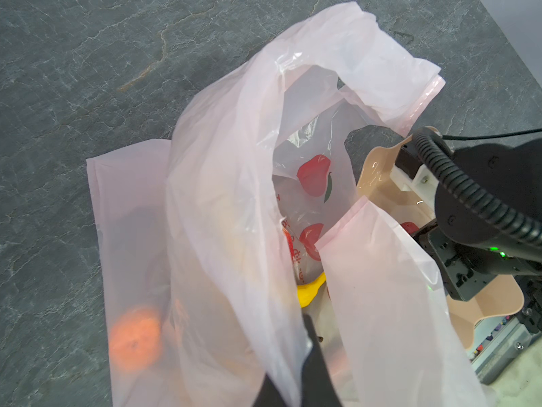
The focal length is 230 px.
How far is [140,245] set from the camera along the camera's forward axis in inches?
11.80

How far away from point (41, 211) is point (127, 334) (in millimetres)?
173

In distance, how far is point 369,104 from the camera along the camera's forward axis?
155 millimetres

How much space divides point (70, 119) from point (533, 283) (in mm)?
707

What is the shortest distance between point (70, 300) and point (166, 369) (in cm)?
13.2

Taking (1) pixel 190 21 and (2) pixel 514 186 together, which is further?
(1) pixel 190 21

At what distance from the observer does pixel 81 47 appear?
0.341 m

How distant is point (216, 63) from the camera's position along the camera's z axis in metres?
0.354

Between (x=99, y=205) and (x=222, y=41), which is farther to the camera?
(x=222, y=41)

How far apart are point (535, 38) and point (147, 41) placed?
2.449 feet

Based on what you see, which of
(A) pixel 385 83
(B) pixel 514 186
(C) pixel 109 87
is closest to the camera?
(B) pixel 514 186

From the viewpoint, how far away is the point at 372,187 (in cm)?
30.4

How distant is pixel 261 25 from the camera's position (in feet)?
1.225

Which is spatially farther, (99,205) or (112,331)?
(99,205)

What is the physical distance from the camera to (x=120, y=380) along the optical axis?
0.272m

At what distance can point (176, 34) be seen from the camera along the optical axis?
358 mm

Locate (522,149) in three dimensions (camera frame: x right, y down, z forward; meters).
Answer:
(0.127, -0.026, 0.104)

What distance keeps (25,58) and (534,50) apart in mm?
896

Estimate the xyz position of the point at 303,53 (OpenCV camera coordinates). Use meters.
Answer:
(0.017, -0.073, 0.116)

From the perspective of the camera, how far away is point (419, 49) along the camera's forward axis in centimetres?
39.9

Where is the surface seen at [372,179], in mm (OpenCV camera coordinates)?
(139, -30, 297)

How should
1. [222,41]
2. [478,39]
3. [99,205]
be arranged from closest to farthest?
[99,205] → [222,41] → [478,39]

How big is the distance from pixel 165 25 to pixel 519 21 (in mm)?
705
